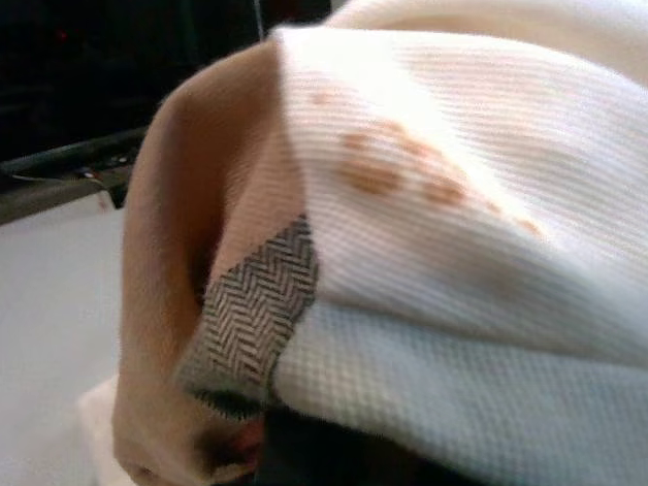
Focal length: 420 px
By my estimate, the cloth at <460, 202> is 5.7 cm from the camera.
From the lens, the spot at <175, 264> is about 7.6 cm away.
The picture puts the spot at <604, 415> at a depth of 6.0 cm.
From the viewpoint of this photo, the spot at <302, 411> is 6.1 cm away.
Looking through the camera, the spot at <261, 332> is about 6.3 cm away.
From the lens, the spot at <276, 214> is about 6.3 cm away.
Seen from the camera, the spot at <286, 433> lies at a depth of 6.8 cm.
